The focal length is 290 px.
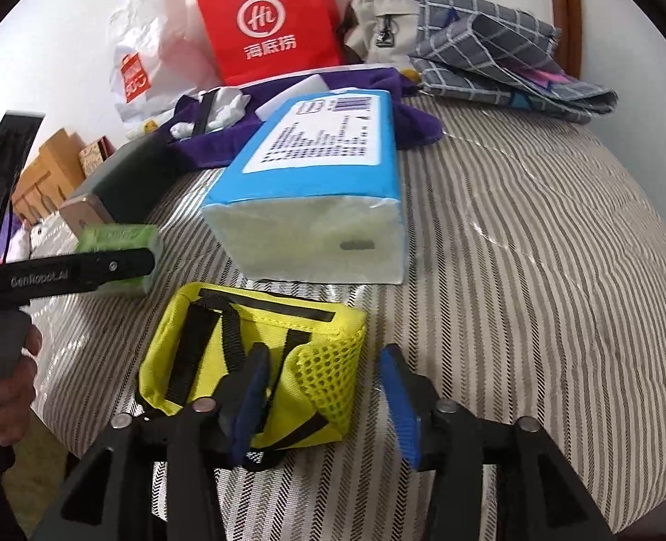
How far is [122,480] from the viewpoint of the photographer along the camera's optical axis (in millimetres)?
38

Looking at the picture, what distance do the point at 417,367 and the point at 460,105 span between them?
0.352 metres

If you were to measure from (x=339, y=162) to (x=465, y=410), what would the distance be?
10.6 centimetres

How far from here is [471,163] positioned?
0.214m

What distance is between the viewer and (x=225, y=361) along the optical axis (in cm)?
11.4

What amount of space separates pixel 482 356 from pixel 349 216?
88 millimetres

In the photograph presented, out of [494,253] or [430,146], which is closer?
[494,253]

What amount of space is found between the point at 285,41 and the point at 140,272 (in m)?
0.458

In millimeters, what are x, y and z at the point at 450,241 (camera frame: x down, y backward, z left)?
(-18, -162, -70)

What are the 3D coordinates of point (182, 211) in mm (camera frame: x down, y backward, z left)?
(-55, -234, 137)

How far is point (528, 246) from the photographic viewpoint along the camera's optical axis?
0.495ft

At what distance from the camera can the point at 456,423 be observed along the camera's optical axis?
0.063 metres

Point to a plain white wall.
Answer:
[637,44]

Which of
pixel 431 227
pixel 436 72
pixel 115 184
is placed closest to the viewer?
pixel 431 227

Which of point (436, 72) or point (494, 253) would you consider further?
point (436, 72)

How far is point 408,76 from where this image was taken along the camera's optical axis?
343 millimetres

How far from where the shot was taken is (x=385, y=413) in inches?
4.31

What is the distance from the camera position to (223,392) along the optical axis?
0.078 meters
